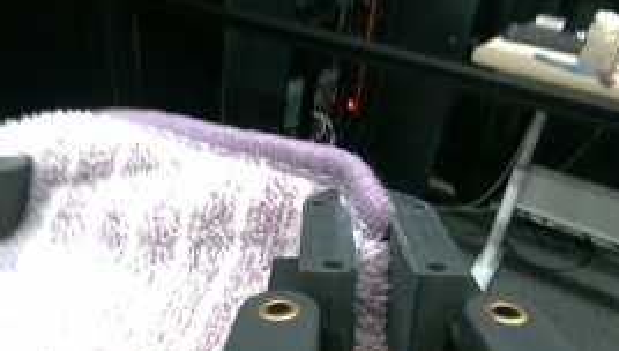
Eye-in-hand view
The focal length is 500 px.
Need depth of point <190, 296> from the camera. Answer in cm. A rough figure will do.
12 cm
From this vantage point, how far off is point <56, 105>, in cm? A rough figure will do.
136 cm
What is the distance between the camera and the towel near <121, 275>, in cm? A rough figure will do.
13 cm
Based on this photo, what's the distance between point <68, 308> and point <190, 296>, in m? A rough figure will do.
0.04 m
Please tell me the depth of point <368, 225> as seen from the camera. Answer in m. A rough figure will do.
0.10 m
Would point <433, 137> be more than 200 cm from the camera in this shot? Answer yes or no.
no
